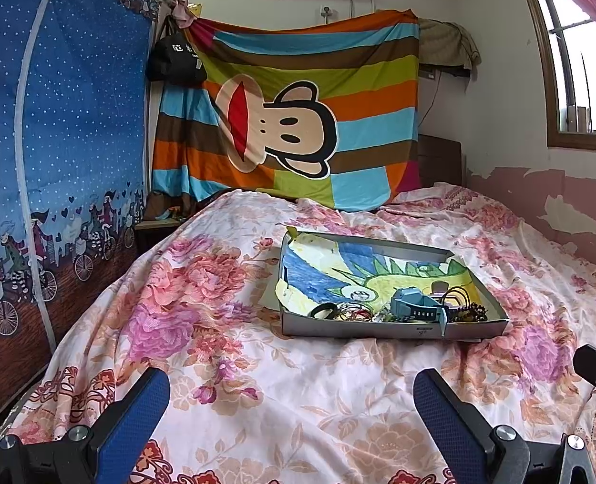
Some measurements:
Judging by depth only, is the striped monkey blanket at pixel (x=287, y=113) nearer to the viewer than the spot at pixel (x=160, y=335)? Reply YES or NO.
NO
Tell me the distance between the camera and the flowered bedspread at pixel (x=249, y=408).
Estimated at 8.5in.
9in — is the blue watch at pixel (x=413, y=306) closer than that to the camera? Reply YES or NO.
NO
